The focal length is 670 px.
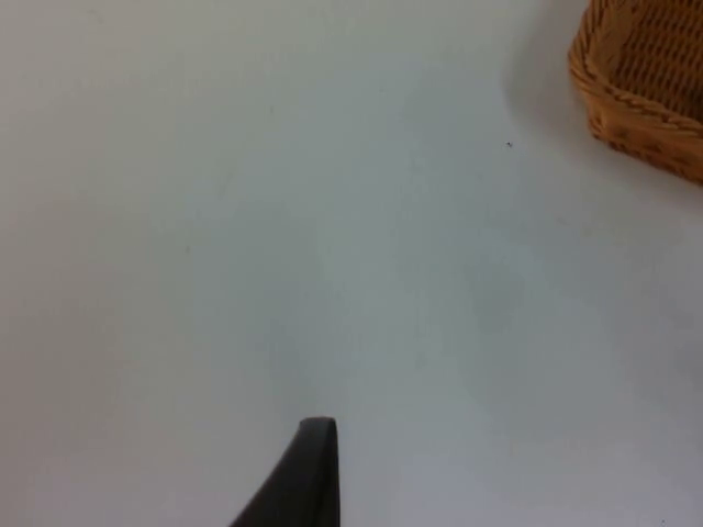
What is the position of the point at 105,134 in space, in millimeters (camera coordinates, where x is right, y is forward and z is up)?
(-154, 419, 87)

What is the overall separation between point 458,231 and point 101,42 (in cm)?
26.2

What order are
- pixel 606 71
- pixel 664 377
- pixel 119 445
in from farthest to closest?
pixel 606 71 > pixel 664 377 > pixel 119 445

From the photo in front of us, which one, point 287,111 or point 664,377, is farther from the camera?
point 287,111

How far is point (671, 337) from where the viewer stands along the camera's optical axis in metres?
0.397

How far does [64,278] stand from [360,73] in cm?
22.6

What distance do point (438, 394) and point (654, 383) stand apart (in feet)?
0.407

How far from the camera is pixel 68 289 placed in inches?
15.03

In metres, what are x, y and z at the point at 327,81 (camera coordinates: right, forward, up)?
(-0.018, 0.446, 0.128)

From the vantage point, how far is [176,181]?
0.411 meters

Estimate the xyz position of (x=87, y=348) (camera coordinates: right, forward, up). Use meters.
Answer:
(-0.147, 0.370, -0.040)

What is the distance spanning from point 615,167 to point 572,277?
8.5cm

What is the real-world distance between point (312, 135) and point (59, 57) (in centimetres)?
17.0

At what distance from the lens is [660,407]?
1.252 feet

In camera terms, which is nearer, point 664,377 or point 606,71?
point 664,377

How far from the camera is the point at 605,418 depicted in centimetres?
37.7

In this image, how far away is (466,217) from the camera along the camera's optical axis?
417 mm

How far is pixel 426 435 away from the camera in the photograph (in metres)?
0.367

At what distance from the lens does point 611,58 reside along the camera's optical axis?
17.06 inches

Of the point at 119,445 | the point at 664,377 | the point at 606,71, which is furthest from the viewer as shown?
the point at 606,71

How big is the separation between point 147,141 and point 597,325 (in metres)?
0.293

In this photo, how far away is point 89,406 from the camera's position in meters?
0.359

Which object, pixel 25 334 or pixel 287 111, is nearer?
pixel 25 334
